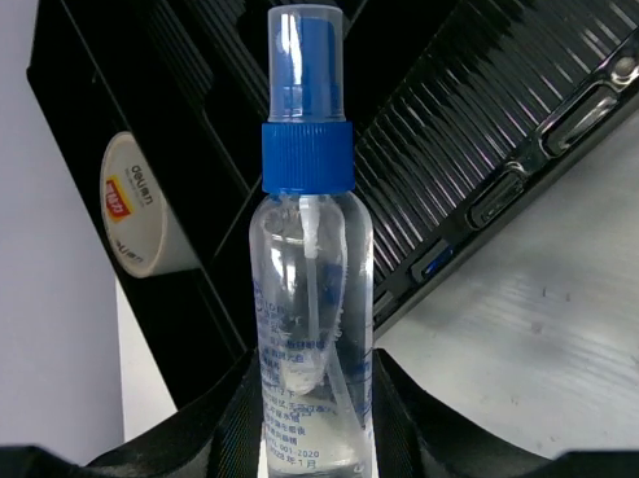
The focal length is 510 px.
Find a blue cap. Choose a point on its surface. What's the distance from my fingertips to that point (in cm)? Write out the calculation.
Where the fingertips would meet: at (319, 350), depth ≈ 14.9 cm
Blue cap: at (306, 132), depth ≈ 11.2 cm
Ahead = object depth − fingertip depth = 11.2 − 14.9 = -3.7 cm
Right of the fingertips ≈ -0.2 cm
Down from the fingertips ≈ -5.2 cm
Distance = √(ahead² + right² + down²) = √((-3.7)² + (-0.2)² + (-5.2)²) = 6.4 cm
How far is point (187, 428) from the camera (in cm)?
8.8
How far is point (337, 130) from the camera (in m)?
0.114
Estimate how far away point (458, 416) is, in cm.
9.3
